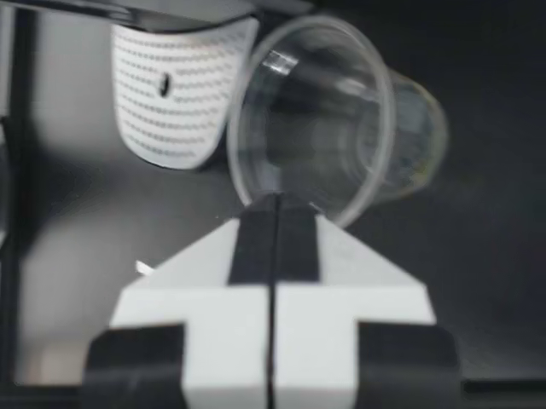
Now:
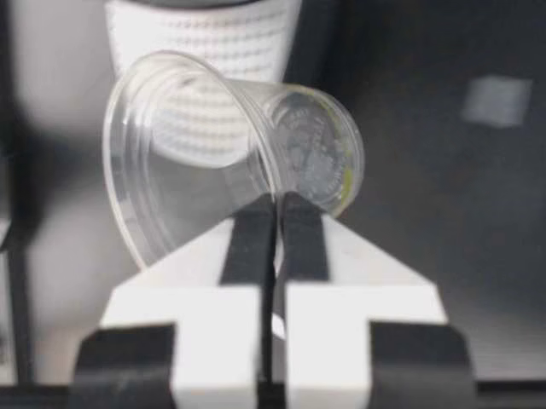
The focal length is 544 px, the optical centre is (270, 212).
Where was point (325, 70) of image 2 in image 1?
hidden
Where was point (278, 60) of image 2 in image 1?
[239, 74]
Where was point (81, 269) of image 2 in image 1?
[67, 278]
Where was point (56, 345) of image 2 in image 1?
[37, 355]
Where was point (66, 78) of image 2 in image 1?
[74, 101]
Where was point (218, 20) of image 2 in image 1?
[196, 41]
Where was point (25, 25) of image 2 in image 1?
[45, 54]
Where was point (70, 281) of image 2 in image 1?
[56, 291]
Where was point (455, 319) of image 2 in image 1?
hidden
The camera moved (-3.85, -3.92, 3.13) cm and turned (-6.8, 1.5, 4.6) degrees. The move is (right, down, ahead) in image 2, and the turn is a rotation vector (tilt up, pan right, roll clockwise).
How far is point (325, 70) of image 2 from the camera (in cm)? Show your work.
In image 1: hidden, so can't triangulate
Depth by eye ≈ 29.1 cm
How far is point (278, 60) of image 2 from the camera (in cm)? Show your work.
In image 1: (239, 74)
Lens distortion: small
Corrected for the turn = (239, 74) rotated by (6.8, -1.5, -4.6) degrees = (209, 6)
Shift in x = 209 − 278 = -69 px
Pixels from centre = 209 − 270 = -61 px
Depth = (focal length × move right − pixels from centre × move ahead) ÷ shift = (544 × (-3.85) − (-61) × 3.13) ÷ (-69) = (-2094.4 − (-190.93)) ÷ (-69) = -1903.47 ÷ (-69) = 27.6 cm
